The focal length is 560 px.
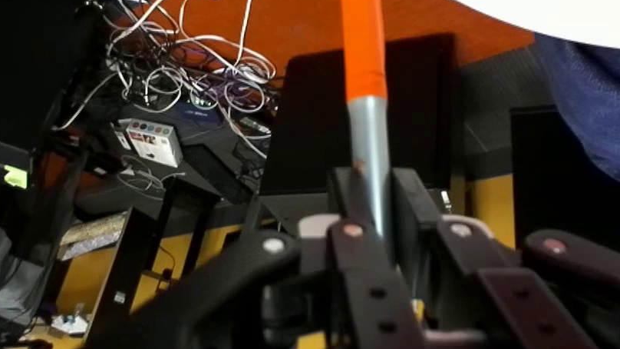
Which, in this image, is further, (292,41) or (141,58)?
(141,58)

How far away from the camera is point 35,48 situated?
1338mm

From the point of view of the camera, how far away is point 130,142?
2173mm

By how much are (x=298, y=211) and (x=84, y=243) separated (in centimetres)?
204.2

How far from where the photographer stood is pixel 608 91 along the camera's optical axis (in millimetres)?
572

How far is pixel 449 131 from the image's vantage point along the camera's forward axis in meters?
1.30

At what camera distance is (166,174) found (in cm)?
242.6

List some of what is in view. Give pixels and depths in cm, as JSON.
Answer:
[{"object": "pen", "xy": [365, 81], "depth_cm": 16.8}]

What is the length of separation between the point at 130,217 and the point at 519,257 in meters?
2.76

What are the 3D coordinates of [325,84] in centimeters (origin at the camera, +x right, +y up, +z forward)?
(4.0, 23.7, 148.5)

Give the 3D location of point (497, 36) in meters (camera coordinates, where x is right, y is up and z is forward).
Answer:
(0.461, 0.342, 1.414)

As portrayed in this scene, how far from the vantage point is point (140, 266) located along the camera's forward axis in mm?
2607

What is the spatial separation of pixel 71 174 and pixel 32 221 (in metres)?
0.26

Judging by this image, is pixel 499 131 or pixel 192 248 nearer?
pixel 499 131

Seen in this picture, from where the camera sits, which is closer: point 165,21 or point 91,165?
point 165,21

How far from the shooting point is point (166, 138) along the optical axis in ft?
6.81

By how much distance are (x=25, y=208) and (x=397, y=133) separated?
4.064ft

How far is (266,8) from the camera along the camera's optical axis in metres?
1.46
